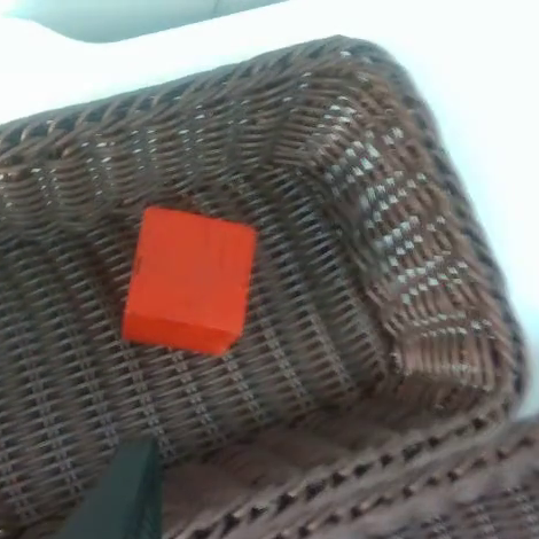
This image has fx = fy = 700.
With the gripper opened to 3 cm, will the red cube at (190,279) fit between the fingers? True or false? false
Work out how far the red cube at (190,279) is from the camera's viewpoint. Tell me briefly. The distance from the camera to the red cube at (190,279) is 29.2 cm.
